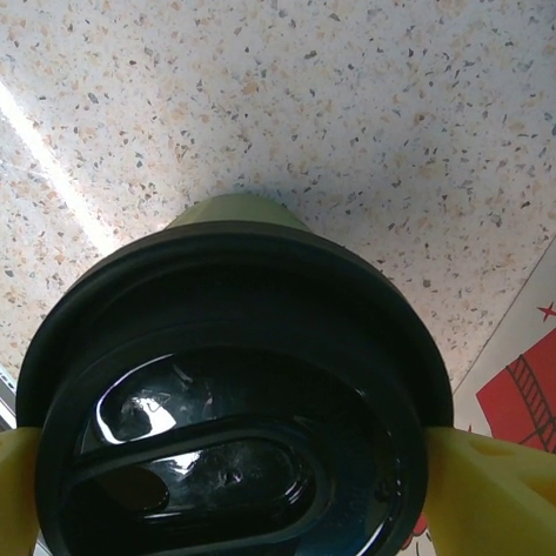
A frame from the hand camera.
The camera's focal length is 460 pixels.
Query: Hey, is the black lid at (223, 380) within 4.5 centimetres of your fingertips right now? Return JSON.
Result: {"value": true}
